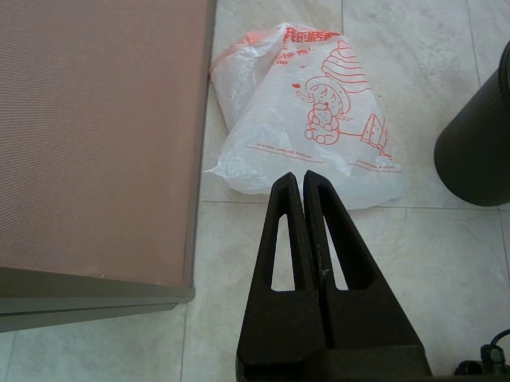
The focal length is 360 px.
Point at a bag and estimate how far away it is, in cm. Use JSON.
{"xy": [304, 117], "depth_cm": 62.1}
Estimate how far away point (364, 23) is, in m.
0.878
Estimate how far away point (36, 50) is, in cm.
22.1
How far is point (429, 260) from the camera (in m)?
0.686
